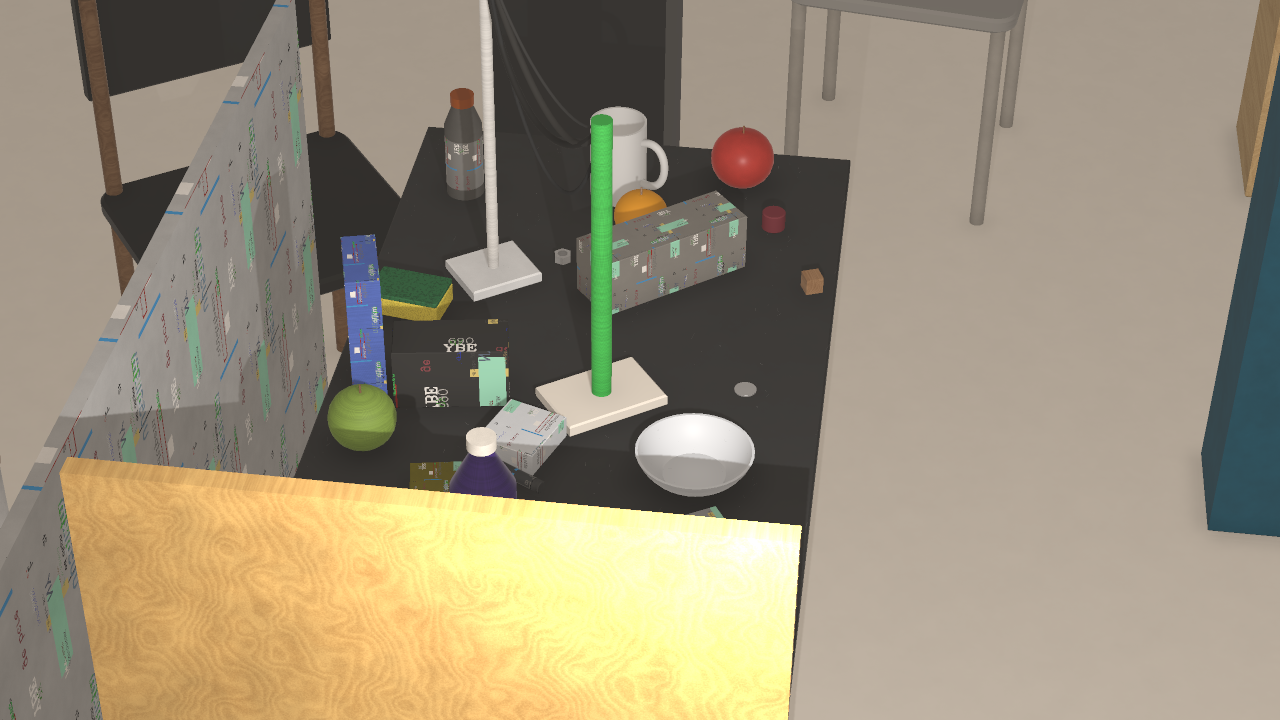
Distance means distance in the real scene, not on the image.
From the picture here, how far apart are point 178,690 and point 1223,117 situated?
3533 millimetres

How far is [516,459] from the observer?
2.62 meters

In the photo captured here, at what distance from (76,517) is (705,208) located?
3.849ft

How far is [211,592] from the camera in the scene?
194.7 cm

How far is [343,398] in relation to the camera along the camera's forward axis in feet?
8.61

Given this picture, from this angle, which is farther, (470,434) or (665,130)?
(665,130)

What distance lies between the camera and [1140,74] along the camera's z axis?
5.20 m

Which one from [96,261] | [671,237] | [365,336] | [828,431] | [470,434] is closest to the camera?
[470,434]

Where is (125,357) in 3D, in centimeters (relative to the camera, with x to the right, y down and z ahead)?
(-54.7, -0.3, 255.0)

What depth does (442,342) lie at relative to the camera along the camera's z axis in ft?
8.82

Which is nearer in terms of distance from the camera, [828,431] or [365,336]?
[365,336]

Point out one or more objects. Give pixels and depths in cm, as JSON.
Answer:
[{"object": "bowl", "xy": [694, 454], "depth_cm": 265.2}, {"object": "coin", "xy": [745, 389], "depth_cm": 275.0}]

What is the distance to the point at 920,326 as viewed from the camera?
14.618 ft

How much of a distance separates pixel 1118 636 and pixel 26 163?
95.27 inches

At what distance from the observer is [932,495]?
407.0 cm

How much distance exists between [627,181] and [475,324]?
0.40 meters

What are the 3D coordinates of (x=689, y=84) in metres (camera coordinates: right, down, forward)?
(0.106, -0.591, 5.145)

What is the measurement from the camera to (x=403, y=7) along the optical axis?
540.1cm
